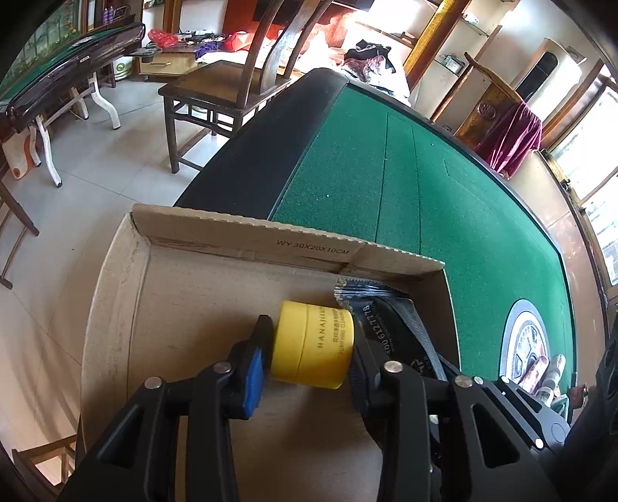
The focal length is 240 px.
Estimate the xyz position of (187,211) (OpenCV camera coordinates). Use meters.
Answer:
(-0.058, -0.023, 0.102)

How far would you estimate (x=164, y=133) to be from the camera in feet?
3.611

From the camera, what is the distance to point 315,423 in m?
0.111

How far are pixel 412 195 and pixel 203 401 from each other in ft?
0.850

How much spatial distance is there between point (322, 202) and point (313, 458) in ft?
0.610

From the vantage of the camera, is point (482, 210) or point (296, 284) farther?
point (482, 210)

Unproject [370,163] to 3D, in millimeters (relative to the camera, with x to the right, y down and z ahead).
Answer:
(68, -106, 239)

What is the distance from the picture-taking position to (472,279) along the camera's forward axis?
216 millimetres

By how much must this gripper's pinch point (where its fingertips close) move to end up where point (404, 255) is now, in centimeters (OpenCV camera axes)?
(6.0, -3.8, 0.8)

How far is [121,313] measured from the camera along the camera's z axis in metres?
0.092

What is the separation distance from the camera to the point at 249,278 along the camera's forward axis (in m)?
0.136

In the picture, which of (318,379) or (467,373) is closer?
(318,379)

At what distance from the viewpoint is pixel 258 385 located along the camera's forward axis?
0.079m

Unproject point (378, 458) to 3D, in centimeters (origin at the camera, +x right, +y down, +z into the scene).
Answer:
(4.6, 12.9, 10.9)

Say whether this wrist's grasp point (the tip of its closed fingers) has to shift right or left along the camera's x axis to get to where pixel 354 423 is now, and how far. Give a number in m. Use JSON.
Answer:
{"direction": "right", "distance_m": 0.028}

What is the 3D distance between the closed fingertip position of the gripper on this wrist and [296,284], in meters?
0.025

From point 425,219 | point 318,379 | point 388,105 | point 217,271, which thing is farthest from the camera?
point 388,105

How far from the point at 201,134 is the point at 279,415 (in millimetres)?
1392

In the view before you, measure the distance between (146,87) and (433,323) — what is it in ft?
7.876

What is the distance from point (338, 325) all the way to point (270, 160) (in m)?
0.157

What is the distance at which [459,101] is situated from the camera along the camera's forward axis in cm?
114.9

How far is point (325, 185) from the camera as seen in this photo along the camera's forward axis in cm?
20.3

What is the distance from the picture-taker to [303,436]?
0.105 m

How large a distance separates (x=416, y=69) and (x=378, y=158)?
1763 millimetres

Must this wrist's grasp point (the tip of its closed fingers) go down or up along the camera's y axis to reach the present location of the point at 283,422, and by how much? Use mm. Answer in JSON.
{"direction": "down", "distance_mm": 53}

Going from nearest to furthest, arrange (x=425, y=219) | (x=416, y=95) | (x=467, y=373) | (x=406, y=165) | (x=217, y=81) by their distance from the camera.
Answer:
(x=467, y=373) < (x=425, y=219) < (x=406, y=165) < (x=217, y=81) < (x=416, y=95)
